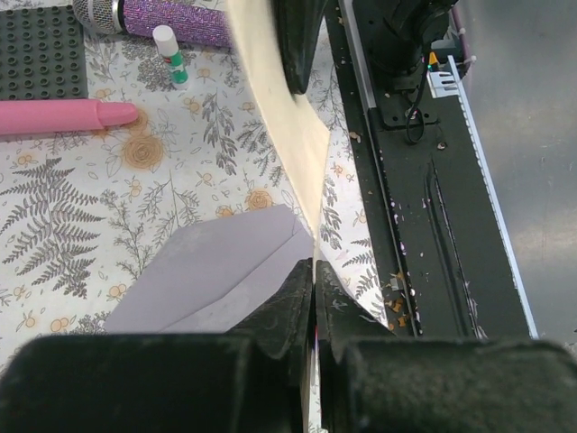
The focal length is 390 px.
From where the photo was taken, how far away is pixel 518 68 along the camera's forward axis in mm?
491

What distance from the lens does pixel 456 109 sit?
0.467 m

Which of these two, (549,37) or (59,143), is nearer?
(59,143)

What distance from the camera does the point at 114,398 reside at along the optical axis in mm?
32

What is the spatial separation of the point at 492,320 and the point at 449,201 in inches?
5.45

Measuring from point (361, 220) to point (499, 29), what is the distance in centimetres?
34.5

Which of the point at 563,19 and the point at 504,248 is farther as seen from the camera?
the point at 563,19

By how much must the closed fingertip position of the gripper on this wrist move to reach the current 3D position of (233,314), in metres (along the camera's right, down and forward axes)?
(-0.064, 0.078, 0.246)

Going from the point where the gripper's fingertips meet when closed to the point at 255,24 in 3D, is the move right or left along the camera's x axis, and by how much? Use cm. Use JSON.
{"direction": "left", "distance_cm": 2.1}

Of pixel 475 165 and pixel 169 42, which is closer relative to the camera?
pixel 169 42

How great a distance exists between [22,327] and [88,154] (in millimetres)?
185

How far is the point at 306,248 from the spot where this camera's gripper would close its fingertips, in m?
0.269

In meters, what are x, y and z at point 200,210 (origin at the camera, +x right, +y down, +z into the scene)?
(-0.093, -0.006, 0.426)

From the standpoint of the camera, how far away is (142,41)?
483 millimetres

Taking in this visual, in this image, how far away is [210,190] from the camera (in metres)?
0.432

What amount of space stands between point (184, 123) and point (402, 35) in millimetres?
255

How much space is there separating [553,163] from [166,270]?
0.470m

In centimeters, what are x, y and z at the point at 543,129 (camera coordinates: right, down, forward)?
(32.4, -11.1, 46.6)

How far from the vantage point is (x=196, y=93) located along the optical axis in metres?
0.466

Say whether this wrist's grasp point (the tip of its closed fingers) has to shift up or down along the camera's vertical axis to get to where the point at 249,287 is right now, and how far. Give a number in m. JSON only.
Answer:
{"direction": "down", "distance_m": 0.052}

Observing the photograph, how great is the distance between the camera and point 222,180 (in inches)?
17.17

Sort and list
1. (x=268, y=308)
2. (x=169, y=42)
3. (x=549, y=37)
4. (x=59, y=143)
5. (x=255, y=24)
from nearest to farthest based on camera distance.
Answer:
(x=268, y=308), (x=255, y=24), (x=169, y=42), (x=59, y=143), (x=549, y=37)

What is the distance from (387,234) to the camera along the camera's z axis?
43.9cm

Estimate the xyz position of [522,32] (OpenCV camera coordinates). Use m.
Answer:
(0.323, -0.255, 0.508)

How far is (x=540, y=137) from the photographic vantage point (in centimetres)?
46.2

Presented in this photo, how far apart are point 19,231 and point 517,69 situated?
61.8 centimetres

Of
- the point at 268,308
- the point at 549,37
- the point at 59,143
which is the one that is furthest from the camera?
the point at 549,37
